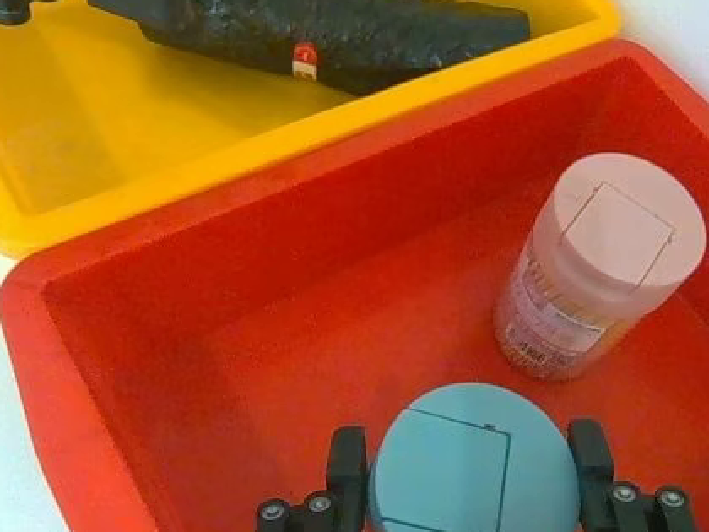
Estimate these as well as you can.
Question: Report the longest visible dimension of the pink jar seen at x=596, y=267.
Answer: 86 mm

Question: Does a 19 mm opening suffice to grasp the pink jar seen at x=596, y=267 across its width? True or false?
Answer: false

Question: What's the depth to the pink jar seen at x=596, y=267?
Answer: 191 mm

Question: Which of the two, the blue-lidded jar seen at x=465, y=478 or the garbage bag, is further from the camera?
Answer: the garbage bag

